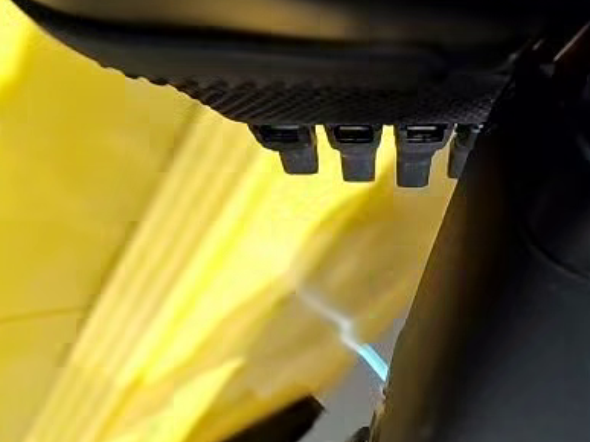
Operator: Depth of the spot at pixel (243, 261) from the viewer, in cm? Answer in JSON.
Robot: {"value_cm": 28.2}
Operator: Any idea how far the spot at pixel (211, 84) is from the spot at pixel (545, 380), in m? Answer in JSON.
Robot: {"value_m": 0.062}
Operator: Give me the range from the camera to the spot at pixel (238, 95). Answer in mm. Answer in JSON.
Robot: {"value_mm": 80}
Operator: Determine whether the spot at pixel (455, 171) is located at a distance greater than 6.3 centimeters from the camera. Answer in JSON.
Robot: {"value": true}
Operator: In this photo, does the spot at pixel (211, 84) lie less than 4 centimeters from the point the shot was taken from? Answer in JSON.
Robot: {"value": false}
